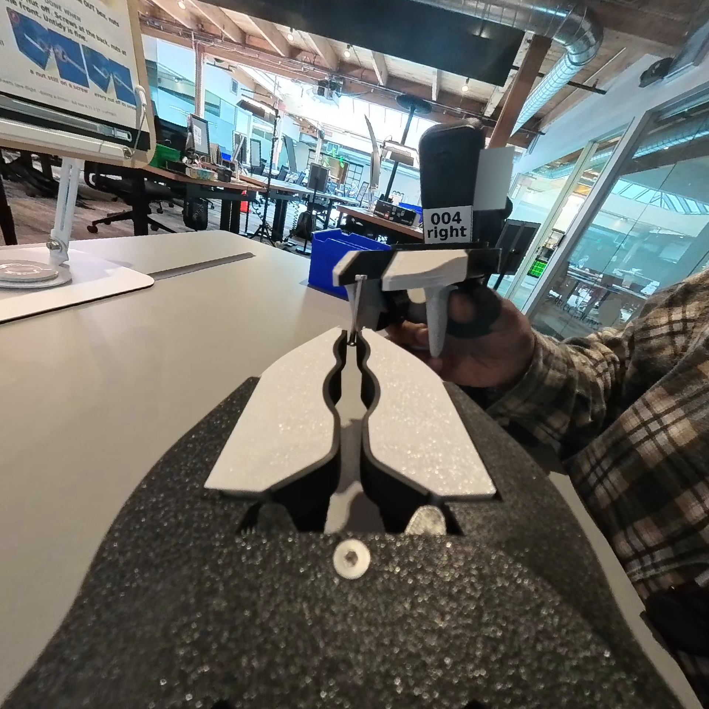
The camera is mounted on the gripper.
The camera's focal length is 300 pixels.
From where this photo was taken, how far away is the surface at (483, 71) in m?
3.33

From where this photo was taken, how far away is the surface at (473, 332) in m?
0.19

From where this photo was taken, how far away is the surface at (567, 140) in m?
4.59

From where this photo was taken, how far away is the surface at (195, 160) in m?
2.71

